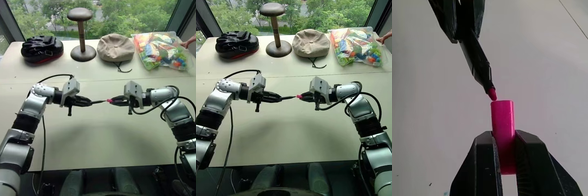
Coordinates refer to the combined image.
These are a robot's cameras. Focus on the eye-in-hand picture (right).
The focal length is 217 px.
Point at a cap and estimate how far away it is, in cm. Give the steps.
Position in the image: (502, 128)
Endpoints: (501, 100), (506, 174)
Span in pixels = √((506 − 501)² + (174 − 100)²) = 74 px
Real span ≈ 3.3 cm
Distance = focal length × real span / span in pixels = 217 × 3.3 / 74 = 9.7 cm
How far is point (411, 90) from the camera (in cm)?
20.4
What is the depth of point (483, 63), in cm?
12.4
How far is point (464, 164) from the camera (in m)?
0.073
